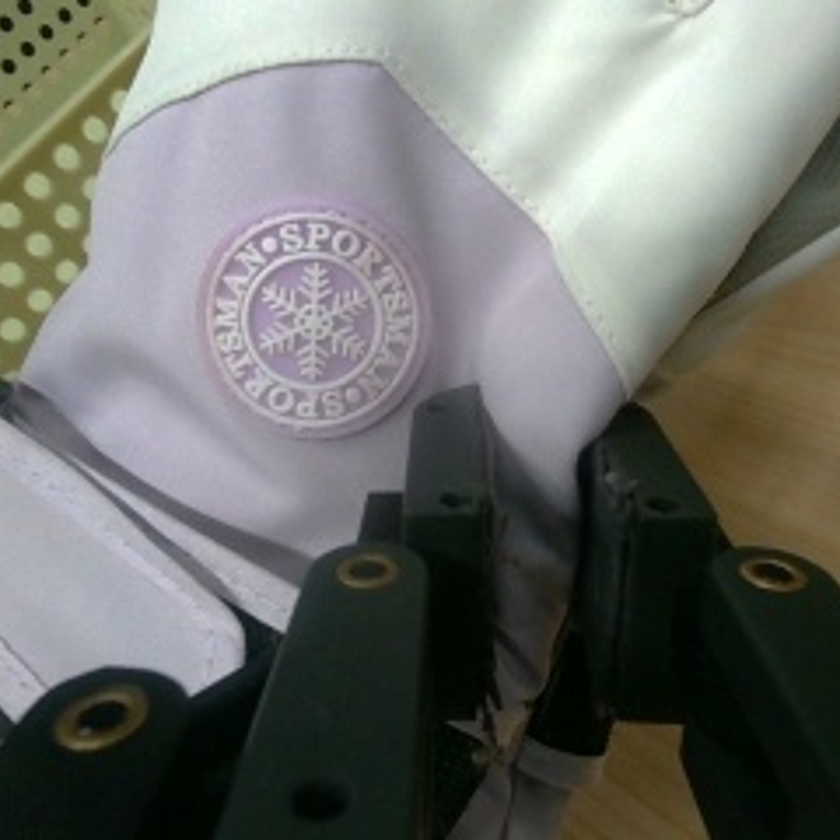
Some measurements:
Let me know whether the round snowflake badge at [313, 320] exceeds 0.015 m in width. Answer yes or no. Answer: Yes
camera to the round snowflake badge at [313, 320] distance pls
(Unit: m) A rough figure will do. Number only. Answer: 0.09
